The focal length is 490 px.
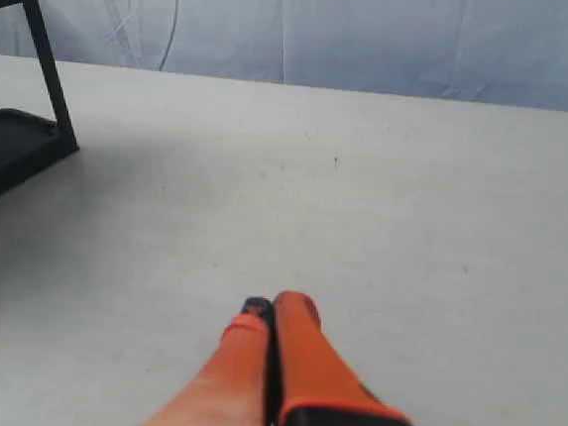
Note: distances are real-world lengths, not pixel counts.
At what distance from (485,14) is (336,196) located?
346 millimetres

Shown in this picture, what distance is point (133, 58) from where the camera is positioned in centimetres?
81.9

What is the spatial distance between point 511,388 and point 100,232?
335 millimetres

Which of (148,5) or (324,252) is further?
(148,5)

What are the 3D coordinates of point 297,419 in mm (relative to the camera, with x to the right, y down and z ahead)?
(2, 28, 68)

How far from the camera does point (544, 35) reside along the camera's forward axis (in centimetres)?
61.7

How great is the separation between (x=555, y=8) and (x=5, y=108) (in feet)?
2.17

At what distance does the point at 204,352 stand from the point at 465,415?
16.5 cm

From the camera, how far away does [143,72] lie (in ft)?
2.36

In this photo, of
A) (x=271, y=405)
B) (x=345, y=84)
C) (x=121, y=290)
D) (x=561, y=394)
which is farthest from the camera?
(x=345, y=84)

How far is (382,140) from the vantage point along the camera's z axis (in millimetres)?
563

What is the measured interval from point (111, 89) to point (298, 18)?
0.921ft

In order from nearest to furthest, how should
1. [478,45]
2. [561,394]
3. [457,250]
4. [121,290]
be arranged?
[561,394], [121,290], [457,250], [478,45]

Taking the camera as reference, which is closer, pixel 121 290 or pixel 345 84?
pixel 121 290

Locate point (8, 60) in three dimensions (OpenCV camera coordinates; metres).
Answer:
(-0.427, -0.236, 0.753)

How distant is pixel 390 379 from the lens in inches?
12.30

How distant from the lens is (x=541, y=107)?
2.192ft

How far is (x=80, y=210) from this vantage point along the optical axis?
17.69 inches

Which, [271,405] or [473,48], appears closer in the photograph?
[271,405]

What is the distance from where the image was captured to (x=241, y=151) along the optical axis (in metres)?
0.54

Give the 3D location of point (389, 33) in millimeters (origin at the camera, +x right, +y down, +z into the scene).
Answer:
(144, -246, 668)

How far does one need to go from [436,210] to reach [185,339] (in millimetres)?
256

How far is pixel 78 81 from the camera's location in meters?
0.69
